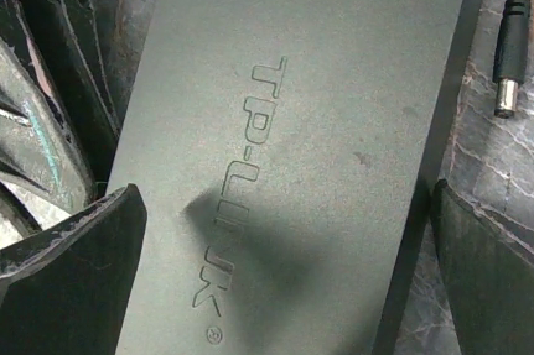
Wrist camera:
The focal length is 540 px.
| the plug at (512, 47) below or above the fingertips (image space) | above |
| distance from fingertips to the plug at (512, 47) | 7.3 cm |
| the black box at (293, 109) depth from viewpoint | 15.1 cm |
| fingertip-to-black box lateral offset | 0.2 cm right |
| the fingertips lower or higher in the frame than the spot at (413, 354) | higher |
